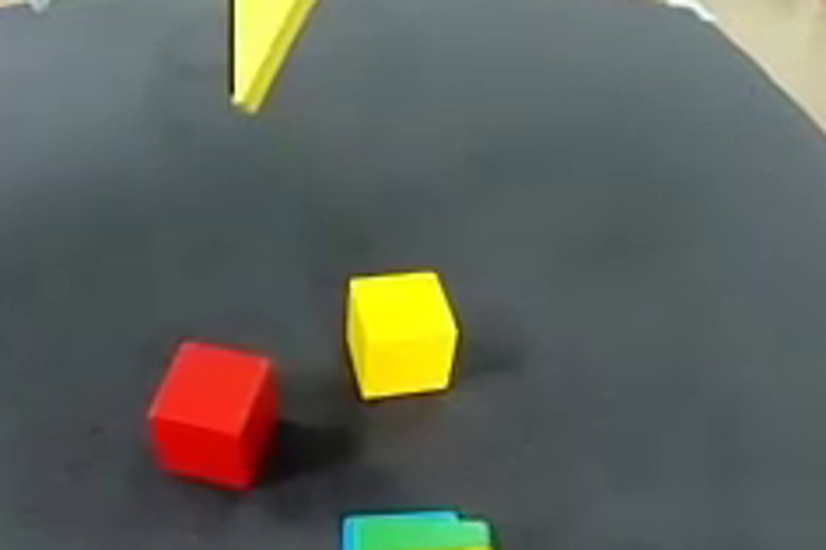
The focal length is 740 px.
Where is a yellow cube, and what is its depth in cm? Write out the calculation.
Pixel: (404, 334)
Endpoints: (402, 275), (402, 394)
Size in pixels = 394 - 275 = 119 px
Physical size: about 4.0 cm
Distance from the camera = focal length * physical size / size in pixels = 740 * 4.0 / 119 = 24.9 cm
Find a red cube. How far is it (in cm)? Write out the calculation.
Pixel: (218, 394)
Endpoints: (198, 476), (230, 350)
Size in pixels = sqrt((230 - 198)^2 + (476 - 350)^2) = 130 px
Physical size: about 4.0 cm
Distance from the camera = focal length * physical size / size in pixels = 740 * 4.0 / 130 = 22.8 cm
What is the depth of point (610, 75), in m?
0.450
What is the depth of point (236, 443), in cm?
20.5
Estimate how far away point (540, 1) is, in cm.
53.3
